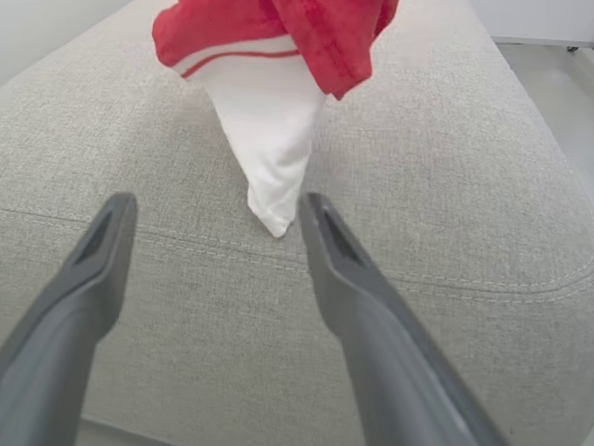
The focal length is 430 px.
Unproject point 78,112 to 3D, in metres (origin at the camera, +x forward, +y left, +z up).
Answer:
(0.324, 0.179, 0.091)

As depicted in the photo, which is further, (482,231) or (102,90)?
(102,90)

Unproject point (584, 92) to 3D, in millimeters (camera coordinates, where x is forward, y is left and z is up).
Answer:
(1198, -756, 348)

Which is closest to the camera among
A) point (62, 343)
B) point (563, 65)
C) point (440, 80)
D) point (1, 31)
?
point (62, 343)

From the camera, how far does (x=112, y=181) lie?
27.7cm

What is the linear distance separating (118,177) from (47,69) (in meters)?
0.214

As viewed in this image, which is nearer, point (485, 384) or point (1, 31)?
point (485, 384)

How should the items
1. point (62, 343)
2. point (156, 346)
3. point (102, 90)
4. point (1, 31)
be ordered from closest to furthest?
point (62, 343), point (156, 346), point (102, 90), point (1, 31)

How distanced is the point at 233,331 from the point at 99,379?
0.452 feet

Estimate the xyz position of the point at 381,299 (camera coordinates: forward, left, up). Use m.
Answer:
(0.075, -0.014, -0.012)

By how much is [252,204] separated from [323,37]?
11.0 centimetres

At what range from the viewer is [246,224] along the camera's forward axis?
26.3 cm

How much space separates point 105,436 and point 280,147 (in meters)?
0.441

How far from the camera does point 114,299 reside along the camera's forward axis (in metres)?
0.084

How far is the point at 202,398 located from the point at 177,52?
237 mm

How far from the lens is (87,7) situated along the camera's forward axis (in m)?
0.908

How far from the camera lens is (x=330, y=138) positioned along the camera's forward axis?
30.5 centimetres

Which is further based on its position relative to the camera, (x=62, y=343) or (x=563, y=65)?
(x=563, y=65)

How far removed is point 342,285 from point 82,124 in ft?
0.999

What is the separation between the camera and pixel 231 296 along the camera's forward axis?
0.853ft

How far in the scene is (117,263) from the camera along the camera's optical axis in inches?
3.37

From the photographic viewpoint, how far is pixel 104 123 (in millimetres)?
311

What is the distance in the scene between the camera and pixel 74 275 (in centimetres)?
7.7
